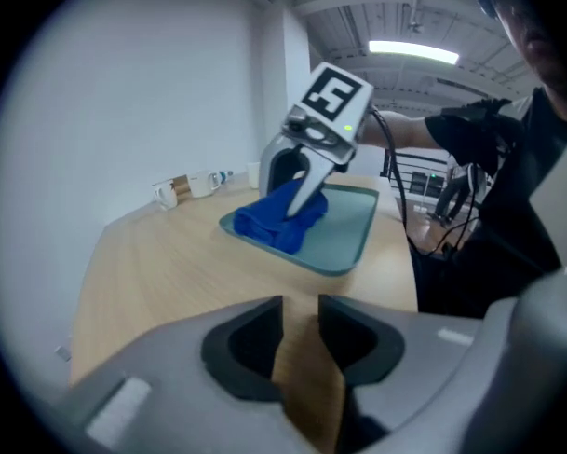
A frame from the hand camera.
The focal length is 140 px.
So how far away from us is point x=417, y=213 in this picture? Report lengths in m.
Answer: 1.912m.
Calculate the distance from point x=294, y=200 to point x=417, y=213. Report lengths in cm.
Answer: 296.3cm.
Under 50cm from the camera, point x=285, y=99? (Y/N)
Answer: N.
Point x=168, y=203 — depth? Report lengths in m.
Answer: 0.396m.
